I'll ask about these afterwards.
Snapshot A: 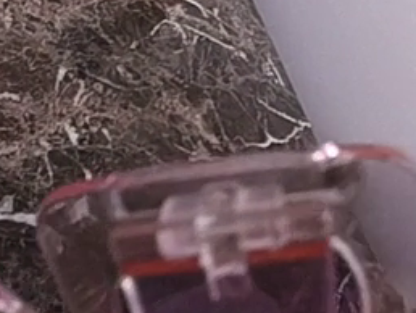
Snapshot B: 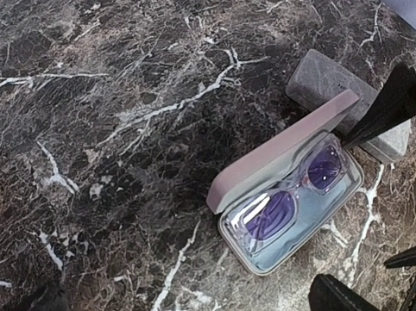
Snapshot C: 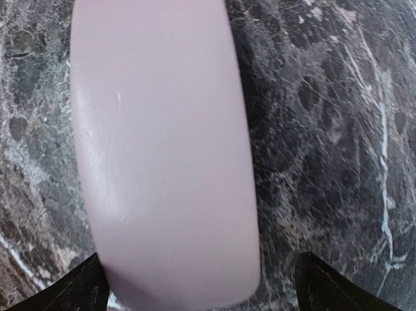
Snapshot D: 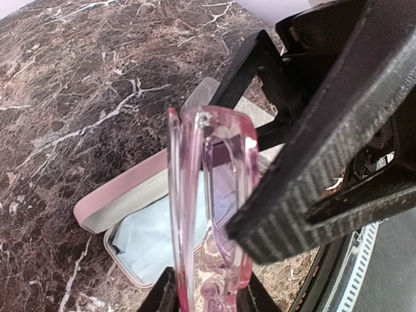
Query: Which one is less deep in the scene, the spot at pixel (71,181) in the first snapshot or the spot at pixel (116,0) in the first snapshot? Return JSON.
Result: {"answer": "spot at pixel (71,181) in the first snapshot"}
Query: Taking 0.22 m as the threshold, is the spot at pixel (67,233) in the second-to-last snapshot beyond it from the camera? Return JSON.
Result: {"answer": false}
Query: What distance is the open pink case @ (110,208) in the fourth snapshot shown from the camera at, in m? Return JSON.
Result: {"answer_m": 0.154}
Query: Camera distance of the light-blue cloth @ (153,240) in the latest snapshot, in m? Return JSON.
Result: {"answer_m": 0.210}
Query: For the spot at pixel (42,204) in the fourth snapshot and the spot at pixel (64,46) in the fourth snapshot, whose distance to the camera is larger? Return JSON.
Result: {"answer": "spot at pixel (64,46) in the fourth snapshot"}
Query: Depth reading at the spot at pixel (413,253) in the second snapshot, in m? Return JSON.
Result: {"answer_m": 0.161}
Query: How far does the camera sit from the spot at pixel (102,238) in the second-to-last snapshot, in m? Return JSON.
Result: {"answer_m": 0.078}
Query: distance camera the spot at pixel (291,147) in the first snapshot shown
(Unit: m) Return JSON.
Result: {"answer_m": 0.584}
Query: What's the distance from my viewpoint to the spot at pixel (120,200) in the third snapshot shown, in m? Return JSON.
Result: {"answer_m": 0.077}
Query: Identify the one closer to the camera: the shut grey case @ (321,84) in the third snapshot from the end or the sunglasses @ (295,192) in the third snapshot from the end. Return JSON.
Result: {"answer": "sunglasses"}
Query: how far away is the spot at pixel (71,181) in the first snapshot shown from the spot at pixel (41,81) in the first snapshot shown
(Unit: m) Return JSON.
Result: {"answer_m": 0.067}
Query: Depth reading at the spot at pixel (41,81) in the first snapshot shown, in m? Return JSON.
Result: {"answer_m": 0.329}
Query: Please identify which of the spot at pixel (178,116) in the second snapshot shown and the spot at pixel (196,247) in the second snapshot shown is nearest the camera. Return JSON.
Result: {"answer": "spot at pixel (196,247) in the second snapshot shown"}
